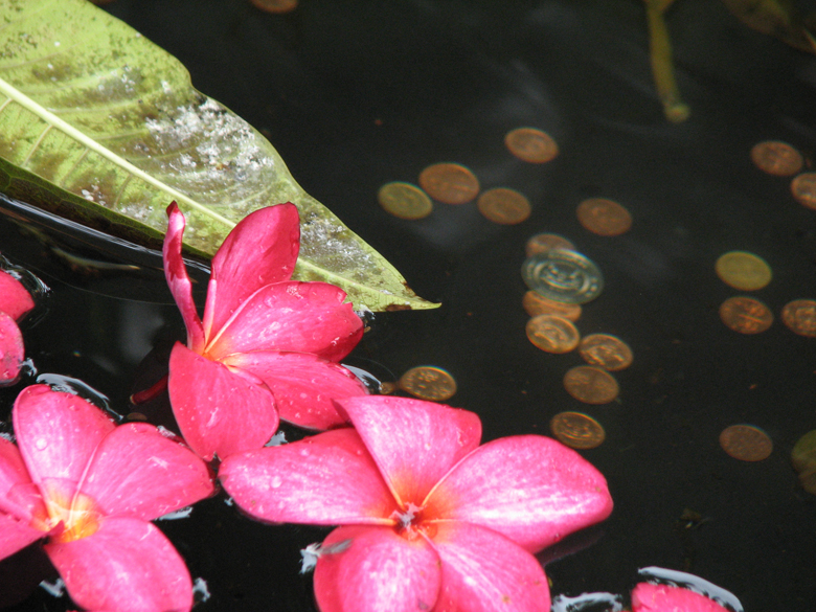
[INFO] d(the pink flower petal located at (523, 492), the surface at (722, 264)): 5.6 in
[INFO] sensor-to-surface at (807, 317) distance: 14.1 in
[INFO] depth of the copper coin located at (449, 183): 15.1 in
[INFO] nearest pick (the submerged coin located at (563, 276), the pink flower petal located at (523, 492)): the pink flower petal
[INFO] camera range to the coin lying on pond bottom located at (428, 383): 12.5 in
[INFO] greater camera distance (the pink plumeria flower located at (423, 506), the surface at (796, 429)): the surface at (796, 429)
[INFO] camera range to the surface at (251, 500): 9.9 in
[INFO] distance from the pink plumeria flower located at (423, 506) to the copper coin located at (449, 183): 5.9 in
